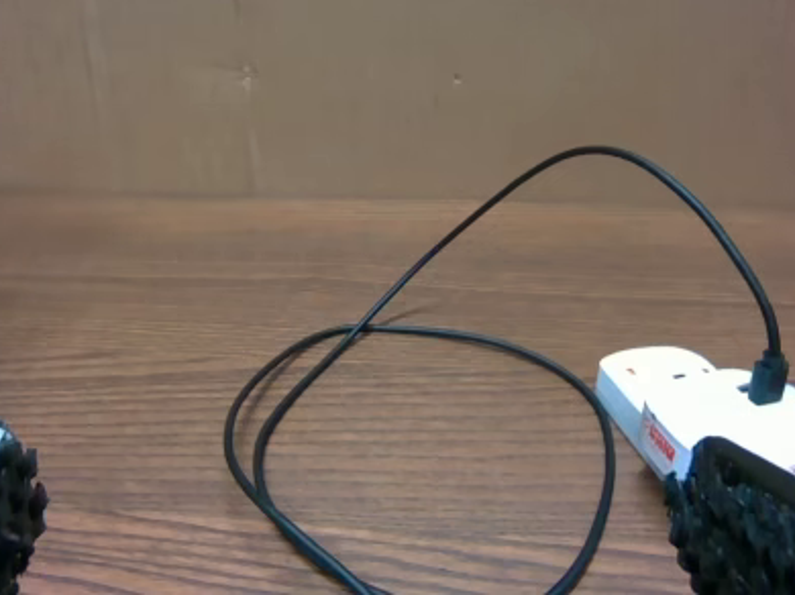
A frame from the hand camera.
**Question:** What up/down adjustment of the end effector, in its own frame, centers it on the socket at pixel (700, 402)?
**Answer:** 12.2 centimetres down

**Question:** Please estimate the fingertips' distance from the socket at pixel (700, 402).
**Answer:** approximately 25.2 centimetres

